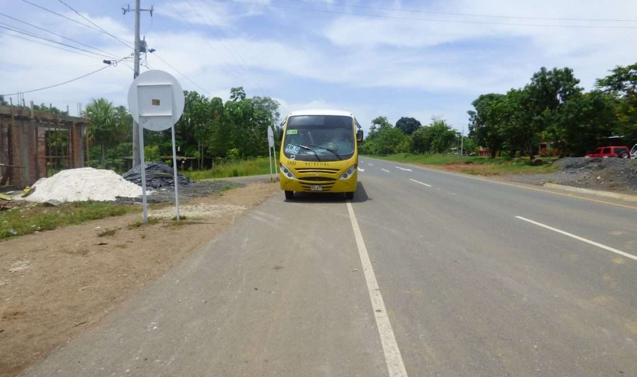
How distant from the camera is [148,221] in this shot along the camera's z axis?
9031 mm

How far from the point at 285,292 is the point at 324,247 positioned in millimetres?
2144

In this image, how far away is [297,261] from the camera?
6.23 m

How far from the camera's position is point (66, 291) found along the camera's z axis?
495 cm

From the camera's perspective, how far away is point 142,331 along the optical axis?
3979 mm

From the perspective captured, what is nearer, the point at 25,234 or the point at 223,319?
the point at 223,319

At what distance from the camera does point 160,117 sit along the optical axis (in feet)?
28.1

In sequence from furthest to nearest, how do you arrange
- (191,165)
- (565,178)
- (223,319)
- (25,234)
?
1. (191,165)
2. (565,178)
3. (25,234)
4. (223,319)

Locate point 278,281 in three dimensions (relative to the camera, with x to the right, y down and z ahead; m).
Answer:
(-0.47, 1.11, 5.34)

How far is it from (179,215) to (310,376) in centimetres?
675

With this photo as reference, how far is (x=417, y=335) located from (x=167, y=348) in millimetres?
2097

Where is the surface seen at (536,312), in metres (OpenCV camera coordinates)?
(2.15, 1.22, 4.41)

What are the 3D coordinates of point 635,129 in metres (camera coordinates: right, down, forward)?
(23.12, -4.29, 32.56)

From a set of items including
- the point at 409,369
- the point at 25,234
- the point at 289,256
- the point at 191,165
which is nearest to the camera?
the point at 409,369

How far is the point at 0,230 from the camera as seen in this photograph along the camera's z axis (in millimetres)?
7660

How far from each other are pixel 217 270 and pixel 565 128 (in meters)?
35.4

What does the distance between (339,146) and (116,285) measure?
850cm

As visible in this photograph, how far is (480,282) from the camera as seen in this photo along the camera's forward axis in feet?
17.5

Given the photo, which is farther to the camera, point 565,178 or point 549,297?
point 565,178

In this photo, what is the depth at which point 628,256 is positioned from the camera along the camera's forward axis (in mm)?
6605

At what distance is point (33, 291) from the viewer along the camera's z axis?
194 inches

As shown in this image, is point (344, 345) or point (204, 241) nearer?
point (344, 345)

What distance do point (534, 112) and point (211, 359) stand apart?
3753 cm
